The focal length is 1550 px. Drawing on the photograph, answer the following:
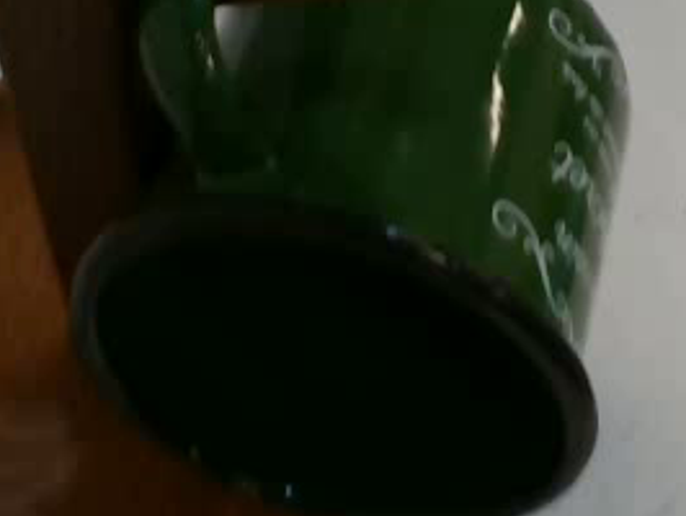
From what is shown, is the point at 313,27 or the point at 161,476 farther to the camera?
the point at 161,476

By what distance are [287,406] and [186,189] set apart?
0.058 metres

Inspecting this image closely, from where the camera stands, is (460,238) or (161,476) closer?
(460,238)

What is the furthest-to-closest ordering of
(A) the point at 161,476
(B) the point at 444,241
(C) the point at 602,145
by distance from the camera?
(A) the point at 161,476
(C) the point at 602,145
(B) the point at 444,241

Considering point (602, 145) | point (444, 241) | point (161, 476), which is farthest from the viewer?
point (161, 476)

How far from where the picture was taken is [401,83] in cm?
24.8

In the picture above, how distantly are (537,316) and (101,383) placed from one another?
0.309 ft

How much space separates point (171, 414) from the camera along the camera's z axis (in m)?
0.293

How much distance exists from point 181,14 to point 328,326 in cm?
5.7

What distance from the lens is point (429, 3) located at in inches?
10.17

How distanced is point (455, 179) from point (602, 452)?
140 mm

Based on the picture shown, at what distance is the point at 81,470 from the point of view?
1.163 feet

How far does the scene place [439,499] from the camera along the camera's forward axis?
0.934 feet

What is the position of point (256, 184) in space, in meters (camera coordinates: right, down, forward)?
(-0.013, -0.011, 0.237)

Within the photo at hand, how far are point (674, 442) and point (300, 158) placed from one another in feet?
0.523

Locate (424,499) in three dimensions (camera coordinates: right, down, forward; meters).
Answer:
(0.015, 0.045, 0.287)

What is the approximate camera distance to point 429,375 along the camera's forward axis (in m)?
0.263

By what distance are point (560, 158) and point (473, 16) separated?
0.027 m

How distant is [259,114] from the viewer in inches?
9.56

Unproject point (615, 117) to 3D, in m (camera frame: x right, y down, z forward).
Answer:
(0.048, -0.025, 0.279)

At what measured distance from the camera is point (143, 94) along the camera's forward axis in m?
0.272

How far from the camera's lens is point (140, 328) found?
0.275 m
